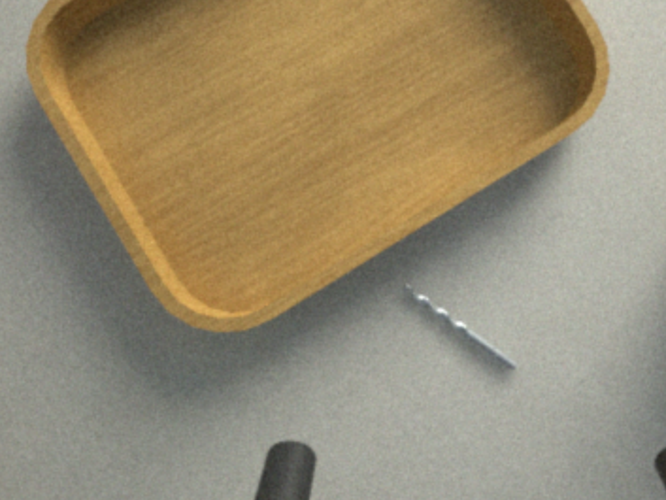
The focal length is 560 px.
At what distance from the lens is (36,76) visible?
0.210 meters

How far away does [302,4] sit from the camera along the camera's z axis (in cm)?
22.2

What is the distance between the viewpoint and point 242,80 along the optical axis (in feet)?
0.732

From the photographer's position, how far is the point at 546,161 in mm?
219

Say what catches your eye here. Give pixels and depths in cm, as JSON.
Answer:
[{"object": "tray", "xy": [316, 68], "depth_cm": 22.1}]

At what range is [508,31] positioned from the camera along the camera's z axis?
0.217 m

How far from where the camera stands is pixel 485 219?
0.221 metres

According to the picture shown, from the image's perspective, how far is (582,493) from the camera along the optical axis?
0.219 m
